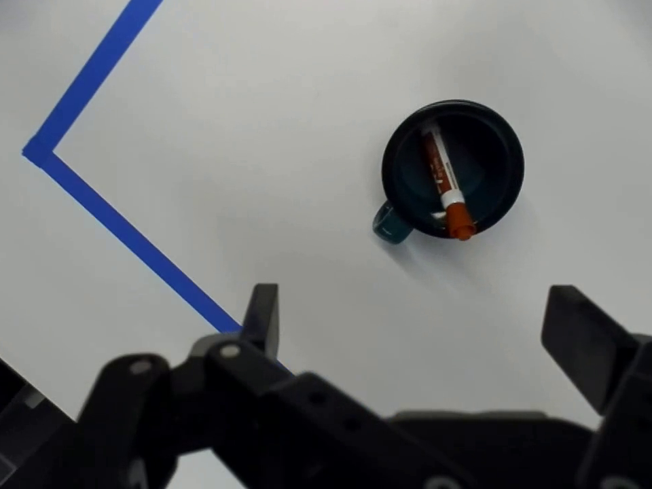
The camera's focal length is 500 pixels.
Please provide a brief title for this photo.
Gripper Above a Work Surface
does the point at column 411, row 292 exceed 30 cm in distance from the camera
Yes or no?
yes
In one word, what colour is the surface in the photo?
White
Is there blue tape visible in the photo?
Yes, blue tape is visible on the left side of the photo.
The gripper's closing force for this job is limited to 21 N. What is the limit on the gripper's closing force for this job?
The gripper's closing force is limited to 21 N.
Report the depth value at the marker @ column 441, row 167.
around 39.6 cm
